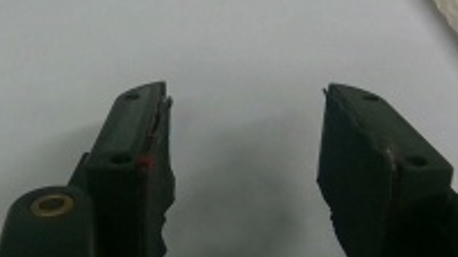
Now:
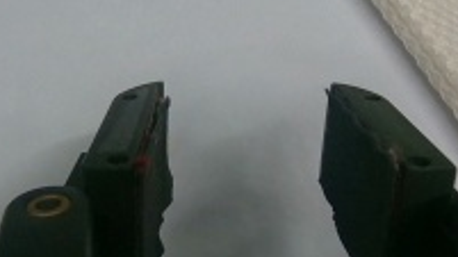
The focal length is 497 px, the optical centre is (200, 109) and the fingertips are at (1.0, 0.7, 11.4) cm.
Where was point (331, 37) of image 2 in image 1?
[381, 27]
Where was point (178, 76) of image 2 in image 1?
[213, 62]
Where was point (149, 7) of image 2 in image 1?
out of view
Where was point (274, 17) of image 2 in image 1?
[320, 4]
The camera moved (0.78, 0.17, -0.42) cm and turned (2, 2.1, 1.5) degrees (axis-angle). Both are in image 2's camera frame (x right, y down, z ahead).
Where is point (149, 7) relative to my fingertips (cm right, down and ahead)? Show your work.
Same point in image 1: out of view, so can't triangulate
Depth by eye ≈ 15.6 cm
Right of the camera = (x − centre x) × depth ÷ focal length = (149 − 200) × 15.6 ÷ 497 = -1.6 cm
Down from the camera = (y − centre y) × depth ÷ focal length = (7 − 109) × 15.6 ÷ 497 = -3.2 cm
Offset = (right, down, depth) − fingertips = (-1.6, -3.2, 15.6) − (1.0, 0.7, 11.4) = (-2.6, -3.9, 4.2) cm
Between the fingers? no
